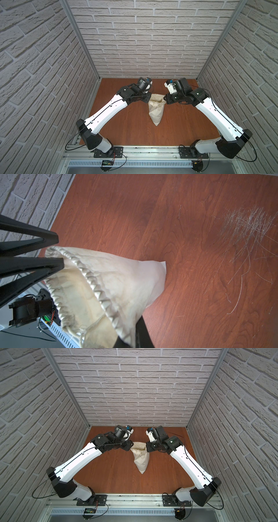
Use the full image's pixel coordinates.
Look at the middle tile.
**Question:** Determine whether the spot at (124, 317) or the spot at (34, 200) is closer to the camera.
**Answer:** The spot at (124, 317)

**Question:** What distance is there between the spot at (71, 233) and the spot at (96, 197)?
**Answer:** 21.3 cm

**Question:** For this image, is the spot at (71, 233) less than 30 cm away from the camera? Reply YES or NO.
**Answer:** NO

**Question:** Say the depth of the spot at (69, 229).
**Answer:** 50.9 cm

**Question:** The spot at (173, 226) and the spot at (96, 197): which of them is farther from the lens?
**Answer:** The spot at (96, 197)

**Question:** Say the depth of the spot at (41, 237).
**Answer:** 12.1 cm

